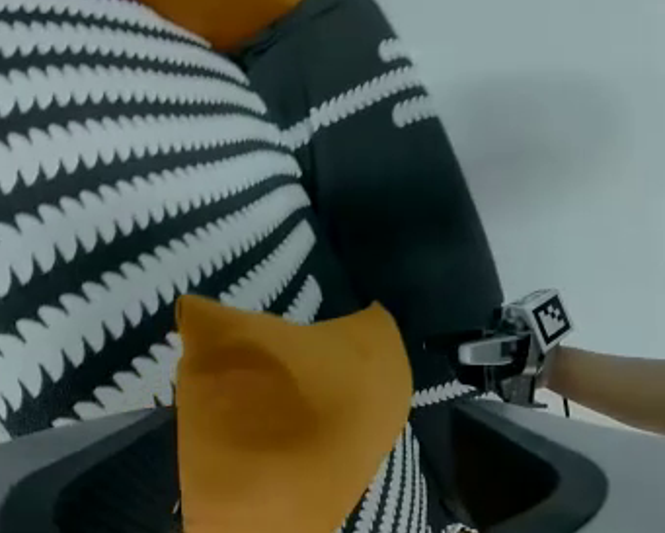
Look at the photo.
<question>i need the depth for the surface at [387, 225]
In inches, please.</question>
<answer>The depth is 21.5 inches.</answer>
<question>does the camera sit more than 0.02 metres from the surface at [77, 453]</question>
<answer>yes</answer>
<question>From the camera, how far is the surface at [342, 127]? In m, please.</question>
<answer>The surface at [342, 127] sits about 0.503 metres away.</answer>
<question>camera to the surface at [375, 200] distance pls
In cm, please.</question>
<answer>Its depth is about 53.6 centimetres.</answer>
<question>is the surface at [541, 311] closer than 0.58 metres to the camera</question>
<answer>yes</answer>
